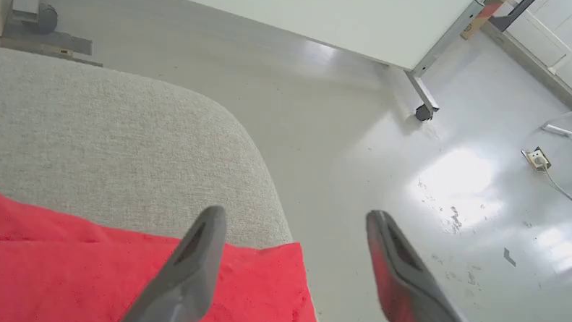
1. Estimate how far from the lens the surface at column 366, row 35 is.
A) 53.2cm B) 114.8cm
B
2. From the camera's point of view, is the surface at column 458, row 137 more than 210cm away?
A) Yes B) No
B
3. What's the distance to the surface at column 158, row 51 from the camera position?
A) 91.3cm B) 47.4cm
A
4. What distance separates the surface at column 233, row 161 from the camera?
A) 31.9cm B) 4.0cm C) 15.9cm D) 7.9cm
A
